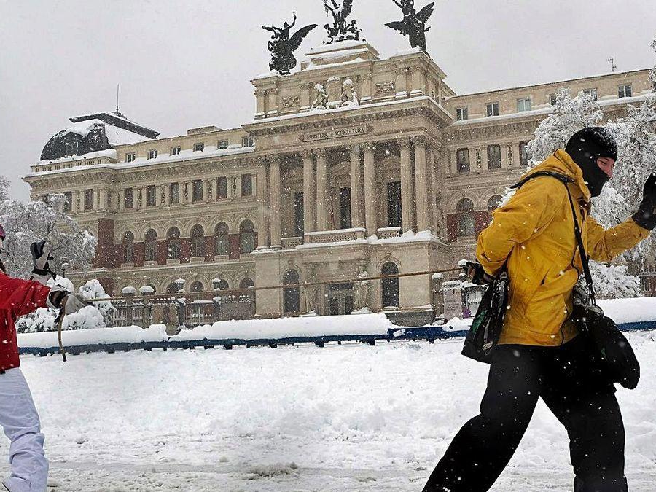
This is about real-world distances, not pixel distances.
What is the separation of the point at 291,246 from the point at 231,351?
30.4 m

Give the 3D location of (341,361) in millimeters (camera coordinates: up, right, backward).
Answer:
(-1798, 209, -11732)

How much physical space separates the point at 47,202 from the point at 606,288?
3435 centimetres

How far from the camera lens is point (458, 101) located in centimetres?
4618

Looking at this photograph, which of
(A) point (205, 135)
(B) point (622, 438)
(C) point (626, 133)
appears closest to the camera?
(B) point (622, 438)

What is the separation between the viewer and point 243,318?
1449 inches

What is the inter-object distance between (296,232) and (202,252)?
8.60m

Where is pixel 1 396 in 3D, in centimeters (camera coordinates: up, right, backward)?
(-81, -176, -404)

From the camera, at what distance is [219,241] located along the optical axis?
170ft

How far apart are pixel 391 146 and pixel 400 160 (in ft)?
3.39

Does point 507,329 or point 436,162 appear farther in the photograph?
point 436,162

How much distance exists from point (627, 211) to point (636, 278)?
7.98 ft

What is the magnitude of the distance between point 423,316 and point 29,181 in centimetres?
3256

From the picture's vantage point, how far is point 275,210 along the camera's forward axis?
4558 cm

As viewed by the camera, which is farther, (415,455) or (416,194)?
(416,194)

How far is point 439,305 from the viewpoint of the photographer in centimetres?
3986

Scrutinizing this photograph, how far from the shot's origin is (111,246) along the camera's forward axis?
2122 inches

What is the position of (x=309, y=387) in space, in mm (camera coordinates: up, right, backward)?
(-1769, -233, -9451)

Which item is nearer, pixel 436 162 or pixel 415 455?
pixel 415 455

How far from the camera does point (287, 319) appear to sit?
1666 centimetres

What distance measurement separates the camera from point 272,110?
45916mm

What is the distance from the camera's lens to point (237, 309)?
38.7m

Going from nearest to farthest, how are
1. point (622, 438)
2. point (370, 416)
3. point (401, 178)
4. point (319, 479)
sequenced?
1. point (622, 438)
2. point (319, 479)
3. point (370, 416)
4. point (401, 178)
